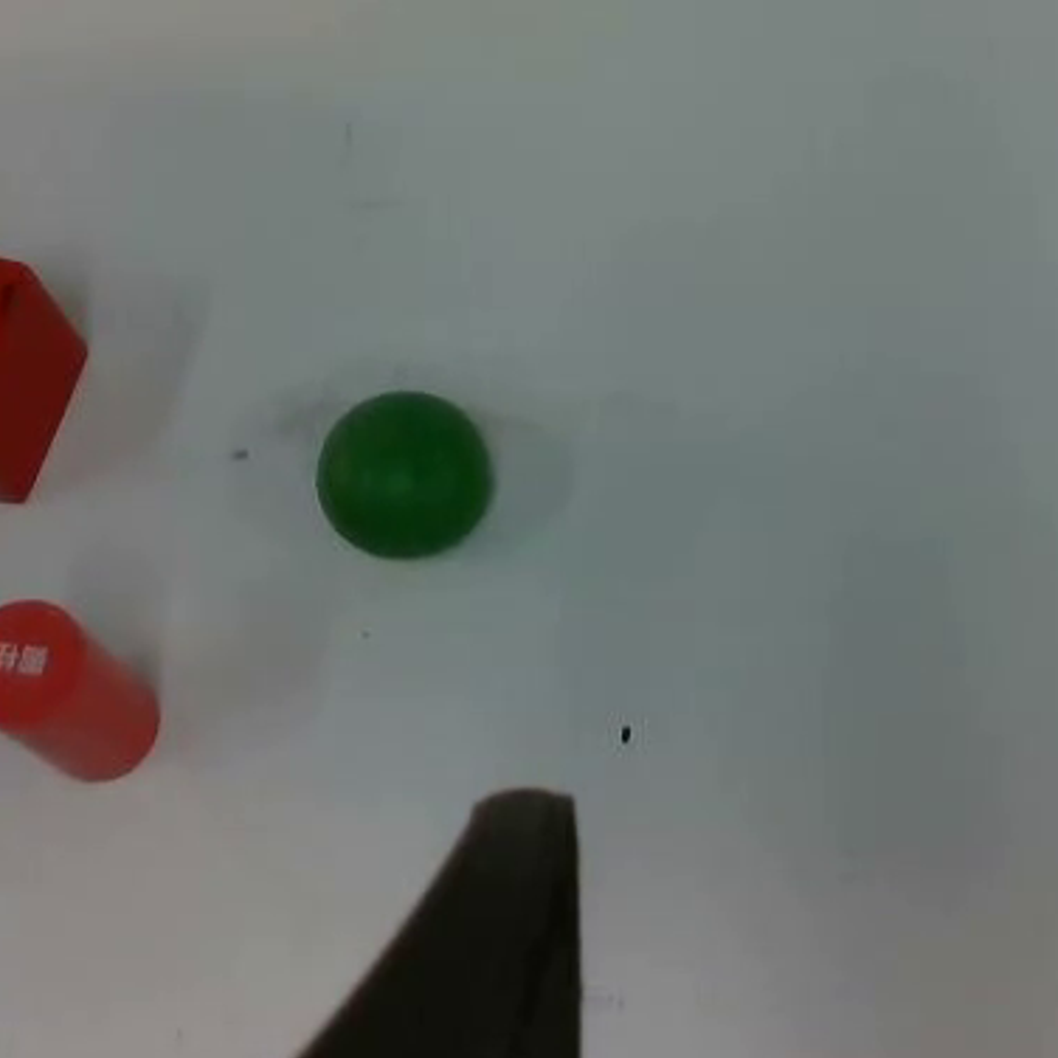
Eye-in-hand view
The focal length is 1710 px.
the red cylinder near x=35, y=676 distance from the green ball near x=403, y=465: 98 mm.
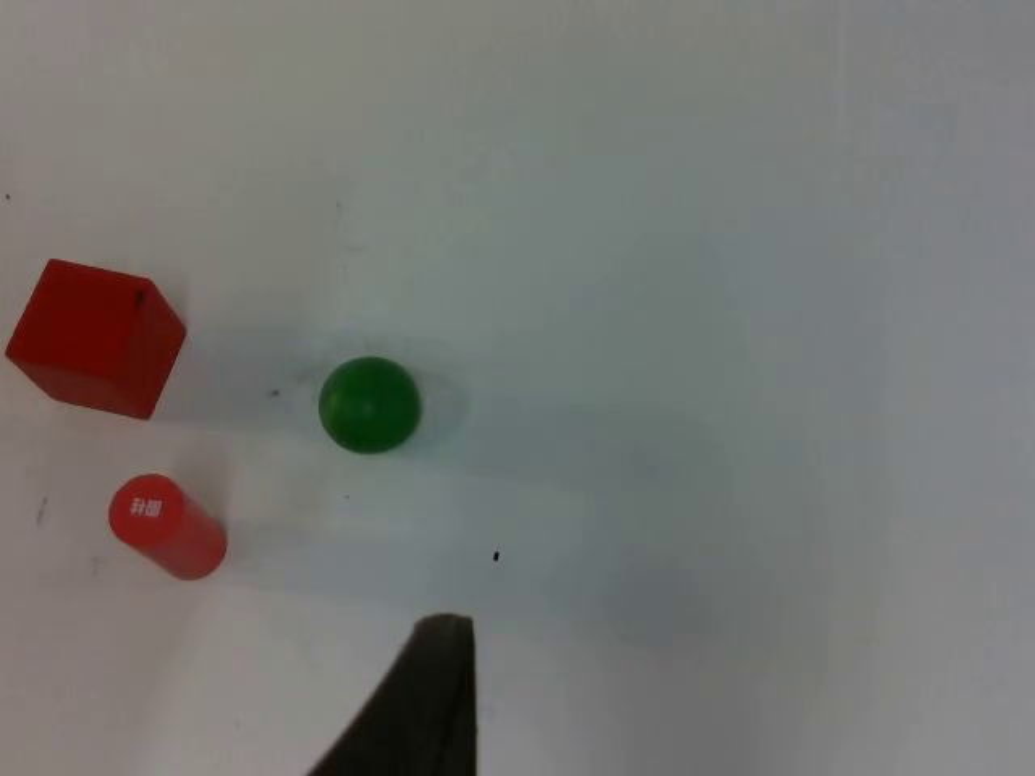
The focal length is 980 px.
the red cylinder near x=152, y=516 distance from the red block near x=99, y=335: 93 mm.
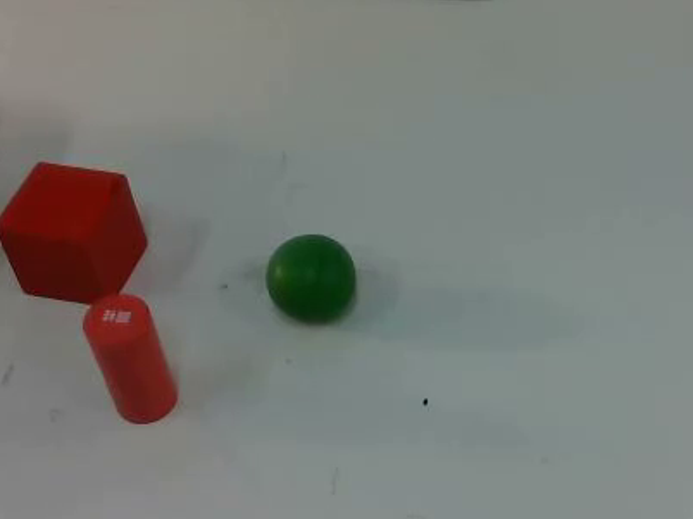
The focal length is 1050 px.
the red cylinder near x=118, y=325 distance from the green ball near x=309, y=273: 96 mm.
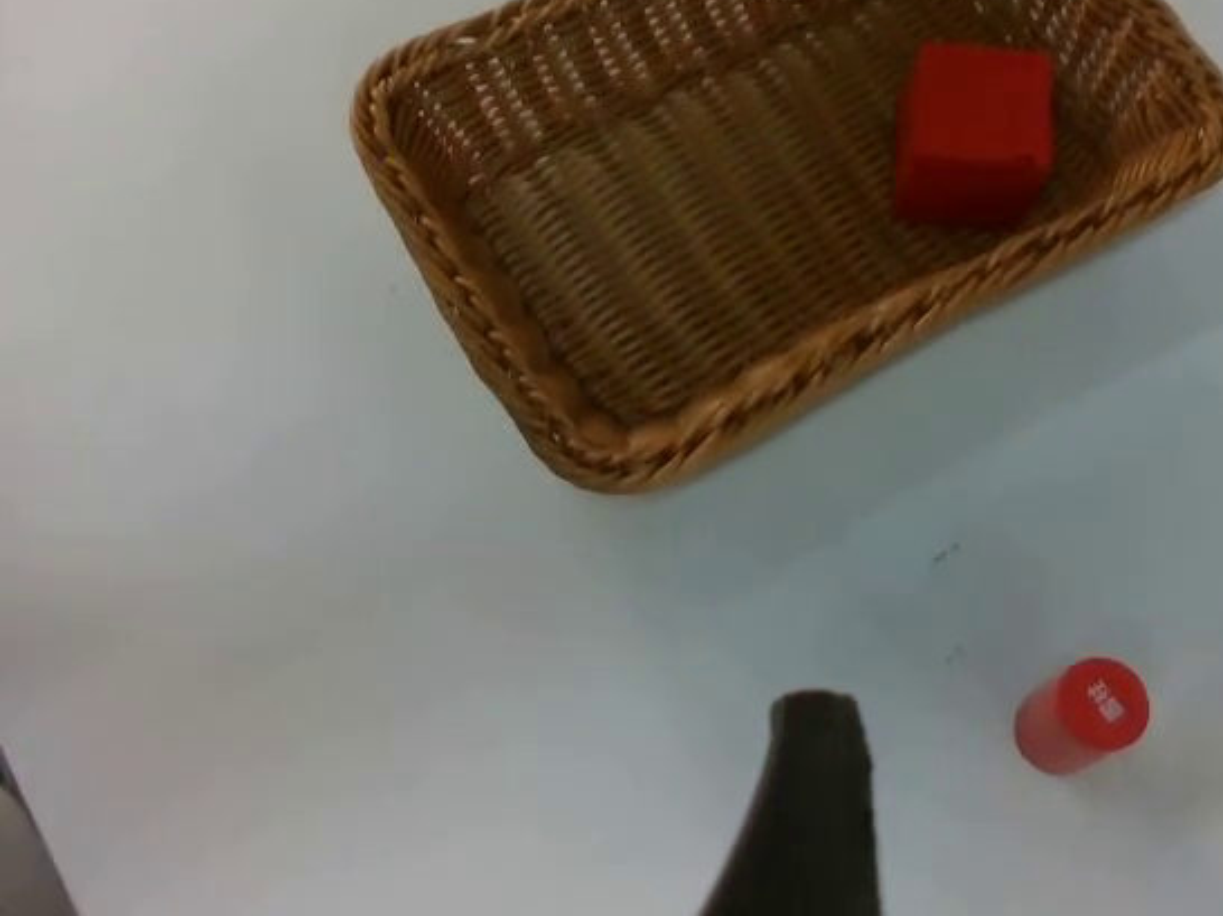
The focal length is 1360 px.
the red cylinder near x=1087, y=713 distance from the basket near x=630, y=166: 272 mm.
